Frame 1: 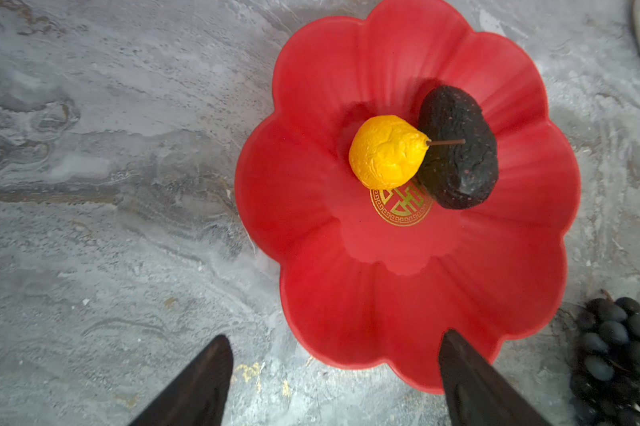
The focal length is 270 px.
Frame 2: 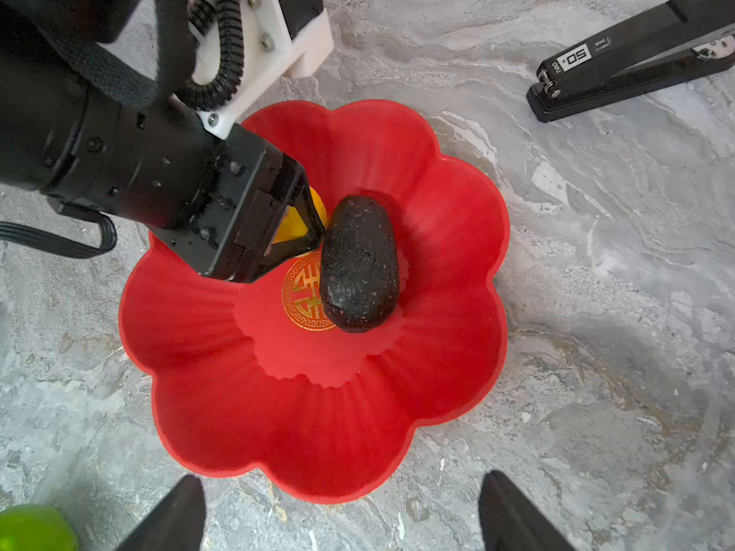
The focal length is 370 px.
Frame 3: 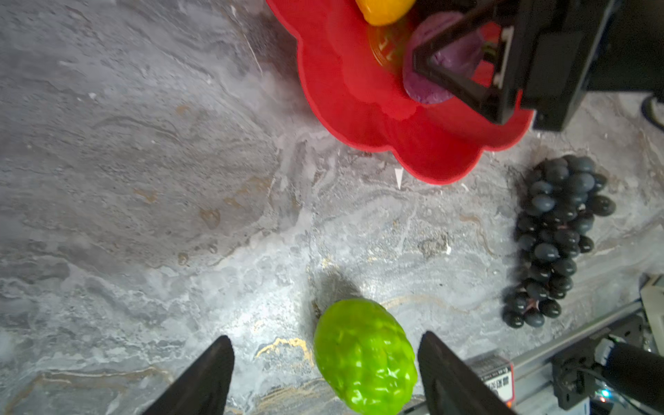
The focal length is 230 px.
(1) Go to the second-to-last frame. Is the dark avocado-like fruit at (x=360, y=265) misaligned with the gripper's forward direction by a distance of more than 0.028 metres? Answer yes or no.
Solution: no
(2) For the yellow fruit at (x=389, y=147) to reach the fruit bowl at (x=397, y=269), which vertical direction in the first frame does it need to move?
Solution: down
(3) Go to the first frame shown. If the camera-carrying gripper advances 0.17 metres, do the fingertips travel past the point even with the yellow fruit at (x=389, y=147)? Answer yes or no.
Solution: yes
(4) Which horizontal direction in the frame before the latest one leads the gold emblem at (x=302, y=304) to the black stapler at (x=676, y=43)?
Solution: right
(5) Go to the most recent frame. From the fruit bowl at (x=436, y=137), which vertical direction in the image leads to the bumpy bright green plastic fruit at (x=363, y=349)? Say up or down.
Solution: down
